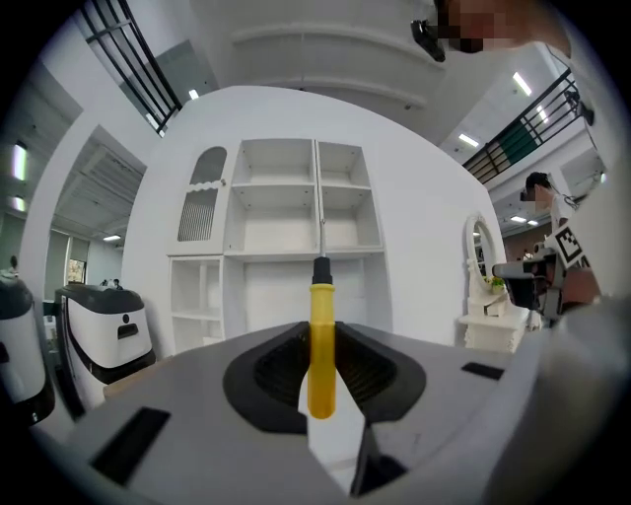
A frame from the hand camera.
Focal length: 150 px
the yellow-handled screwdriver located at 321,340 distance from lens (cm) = 9
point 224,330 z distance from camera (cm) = 48
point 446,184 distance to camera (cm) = 109
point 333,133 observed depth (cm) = 106
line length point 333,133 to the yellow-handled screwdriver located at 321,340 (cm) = 144
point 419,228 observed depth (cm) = 95
